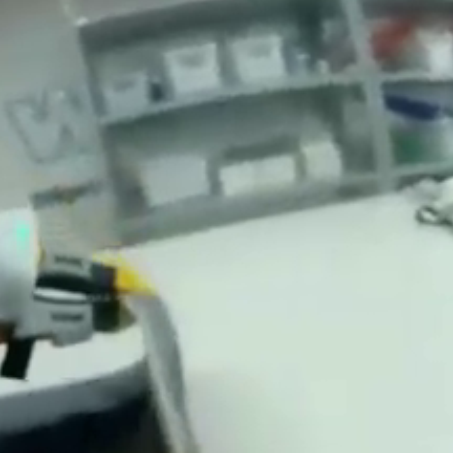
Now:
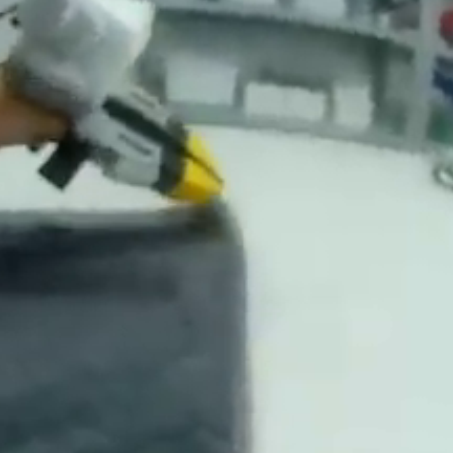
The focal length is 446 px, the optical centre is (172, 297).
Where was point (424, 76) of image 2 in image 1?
[377, 105]
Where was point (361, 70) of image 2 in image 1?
[318, 119]
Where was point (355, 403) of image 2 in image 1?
out of view
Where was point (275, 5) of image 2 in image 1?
[221, 86]
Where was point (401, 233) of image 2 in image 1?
[404, 303]
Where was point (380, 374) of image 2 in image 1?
[416, 445]
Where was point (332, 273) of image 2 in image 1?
[359, 369]
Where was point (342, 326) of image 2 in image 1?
[380, 415]
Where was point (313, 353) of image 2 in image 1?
[364, 446]
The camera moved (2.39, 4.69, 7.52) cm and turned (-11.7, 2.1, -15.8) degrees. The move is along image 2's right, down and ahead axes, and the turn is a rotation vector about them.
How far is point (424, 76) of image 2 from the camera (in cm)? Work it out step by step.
Same point in image 1: (377, 105)
Lens distortion: too large to triangulate
Depth ≈ 182.4 cm
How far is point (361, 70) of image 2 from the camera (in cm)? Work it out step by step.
Same point in image 1: (318, 119)
Lens distortion: too large to triangulate
Depth ≈ 240.8 cm
